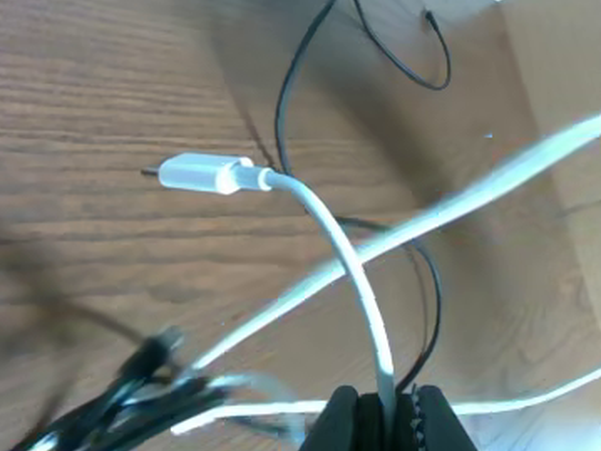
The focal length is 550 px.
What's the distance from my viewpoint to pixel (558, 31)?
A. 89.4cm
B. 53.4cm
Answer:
A. 89.4cm
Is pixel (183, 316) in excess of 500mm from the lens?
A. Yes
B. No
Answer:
B. No
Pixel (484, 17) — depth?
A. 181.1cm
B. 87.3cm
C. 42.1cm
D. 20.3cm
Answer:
B. 87.3cm
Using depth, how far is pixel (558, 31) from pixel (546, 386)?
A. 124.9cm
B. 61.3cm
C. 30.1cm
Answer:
B. 61.3cm
